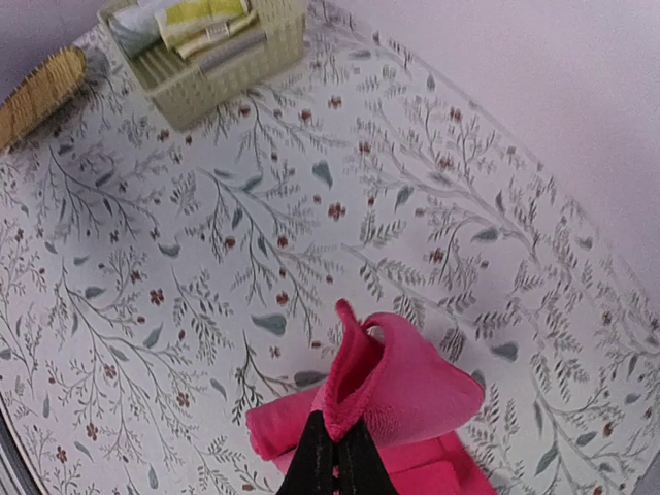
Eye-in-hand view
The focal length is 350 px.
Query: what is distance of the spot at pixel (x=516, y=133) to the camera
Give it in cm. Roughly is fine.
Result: The spot at pixel (x=516, y=133) sits about 37 centimetres away.
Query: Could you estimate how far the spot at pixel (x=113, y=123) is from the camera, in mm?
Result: 394 millimetres, roughly.
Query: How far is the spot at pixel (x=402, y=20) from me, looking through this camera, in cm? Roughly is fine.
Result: 39 centimetres, roughly.
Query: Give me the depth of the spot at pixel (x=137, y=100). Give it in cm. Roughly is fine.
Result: It's about 41 centimetres away.
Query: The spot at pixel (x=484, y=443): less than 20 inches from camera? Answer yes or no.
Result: yes
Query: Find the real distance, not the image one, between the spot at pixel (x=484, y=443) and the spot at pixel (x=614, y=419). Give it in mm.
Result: About 171 millimetres apart.
